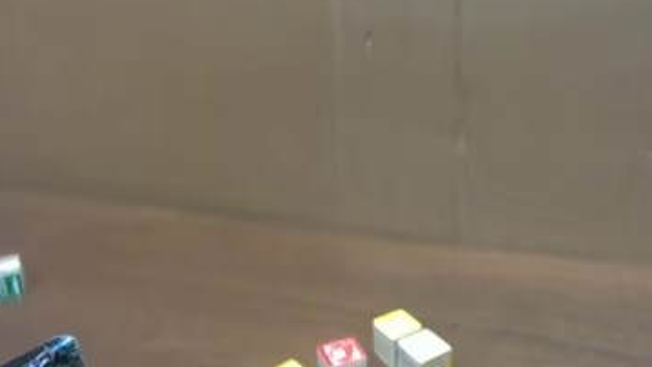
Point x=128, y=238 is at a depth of 75.8 cm.
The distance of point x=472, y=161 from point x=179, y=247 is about 35.7 cm.
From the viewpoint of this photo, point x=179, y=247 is 72.3 cm away.
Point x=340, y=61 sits 66.6 cm from the camera.
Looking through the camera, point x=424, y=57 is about 62.2 cm away.
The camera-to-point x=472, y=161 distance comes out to 63.6 cm.
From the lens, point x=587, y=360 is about 46.2 cm away.
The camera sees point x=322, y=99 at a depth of 69.2 cm.
